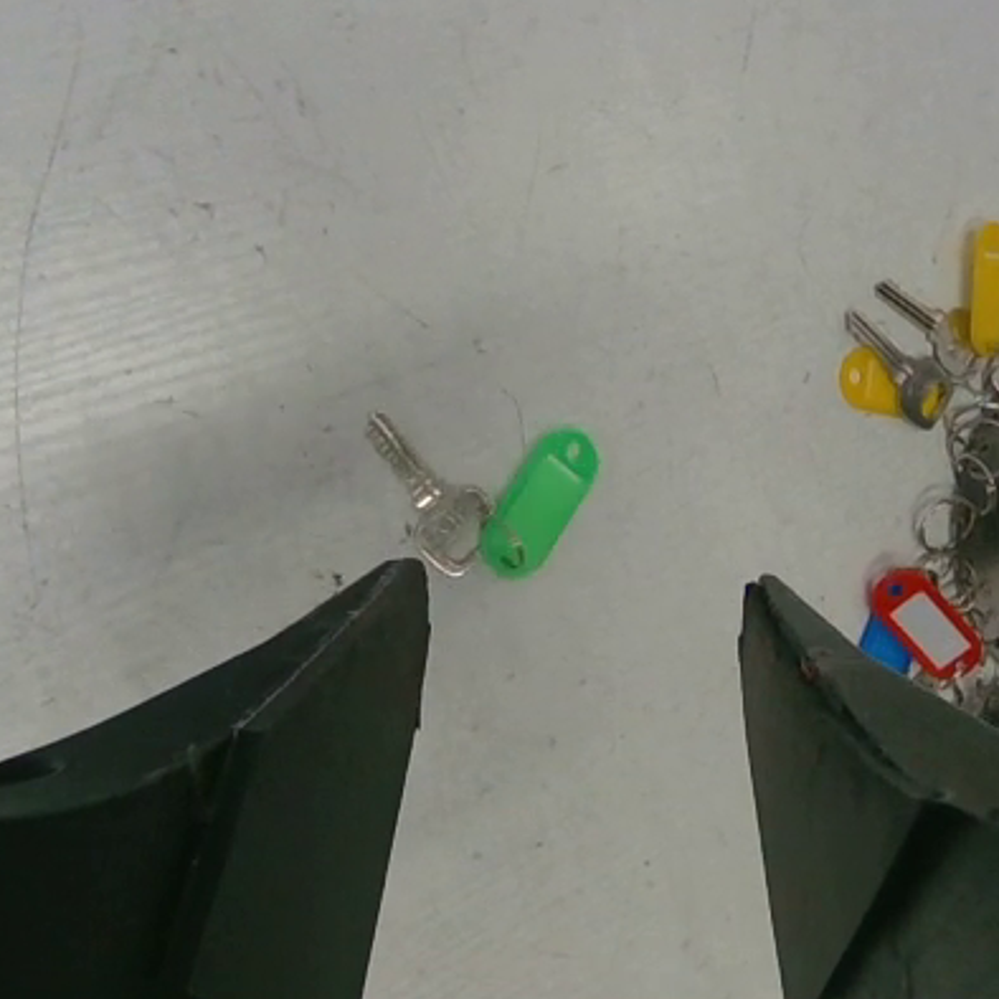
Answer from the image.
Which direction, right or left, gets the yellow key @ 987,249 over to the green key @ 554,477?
Left
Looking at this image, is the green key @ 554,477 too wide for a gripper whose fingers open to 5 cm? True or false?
False
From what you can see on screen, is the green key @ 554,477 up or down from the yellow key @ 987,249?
Down
